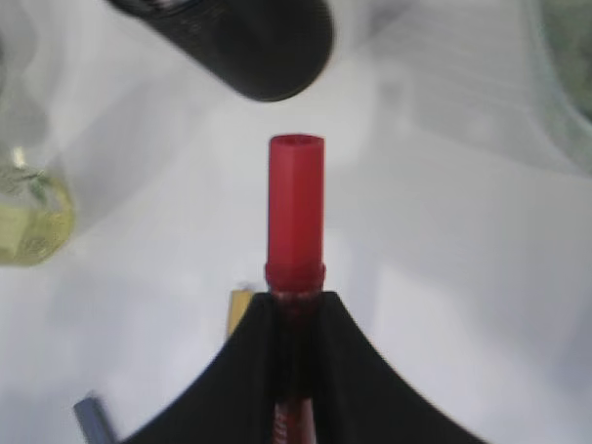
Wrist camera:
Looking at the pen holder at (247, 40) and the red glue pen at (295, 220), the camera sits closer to the red glue pen.
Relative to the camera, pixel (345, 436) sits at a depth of 66 mm.
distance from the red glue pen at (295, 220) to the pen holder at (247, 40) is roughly 154 mm
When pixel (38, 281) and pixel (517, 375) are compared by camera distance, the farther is pixel (38, 281).
